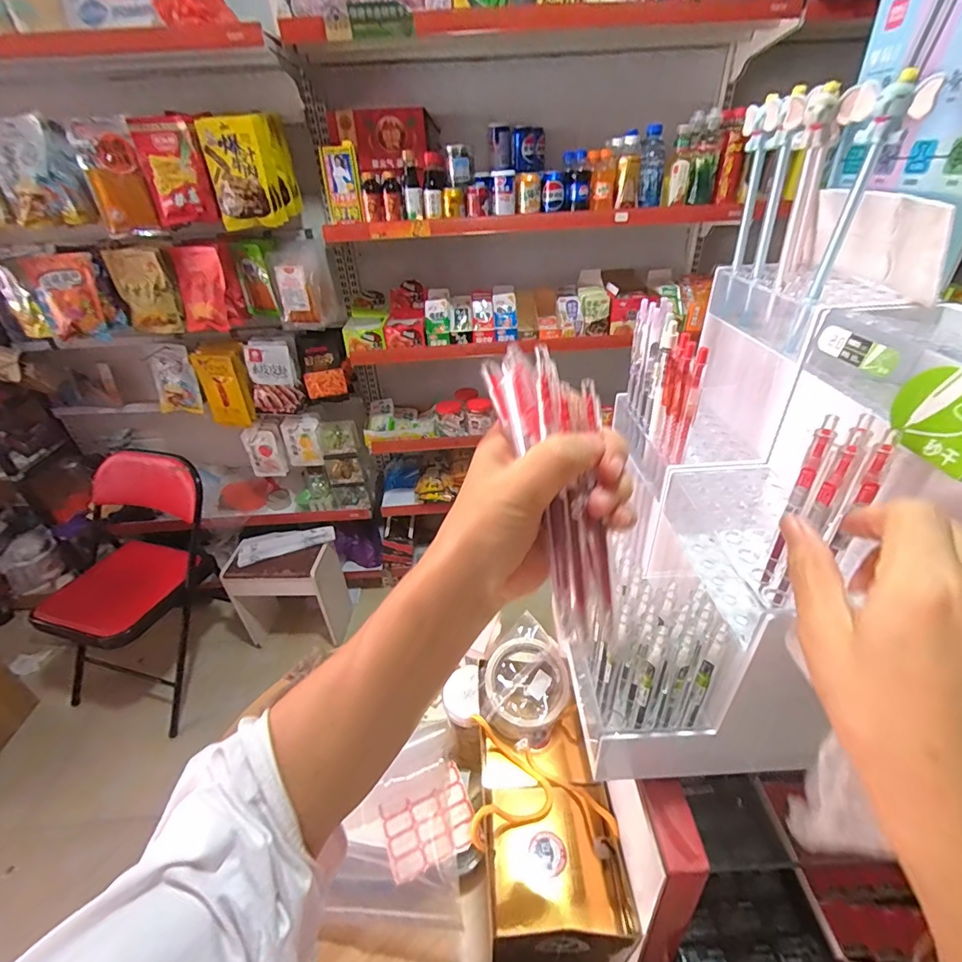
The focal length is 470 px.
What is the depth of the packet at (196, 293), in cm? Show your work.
Edges: (192, 245), (211, 331)
Physical size ≈ 26.0 cm
Apparent size = √((211 − 192)² + (331 − 245)²) = 88 px
Depth = focal length × physical size ÷ apparent size = 470 × 26.0 ÷ 88 = 138.9 cm
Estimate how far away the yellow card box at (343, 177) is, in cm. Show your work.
Edges: (335, 145), (349, 223)
Physical size ≈ 21.5 cm
Apparent size = √((349 − 335)² + (223 − 145)²) = 79 px
Depth = focal length × physical size ÷ apparent size = 470 × 21.5 ÷ 79 = 127.9 cm
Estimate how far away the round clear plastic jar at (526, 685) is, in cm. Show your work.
Edges: (527, 637), (528, 746)
Physical size ≈ 12.7 cm
Apparent size = √((528 − 527)² + (746 − 637)²) = 109 px
Depth = focal length × physical size ÷ apparent size = 470 × 12.7 ÷ 109 = 54.8 cm
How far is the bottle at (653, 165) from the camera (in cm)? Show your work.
Edges: (655, 122), (649, 207)
Physical size ≈ 22.7 cm
Apparent size = √((655 − 649)² + (207 − 122)²) = 85 px
Depth = focal length × physical size ÷ apparent size = 470 × 22.7 ÷ 85 = 125.5 cm
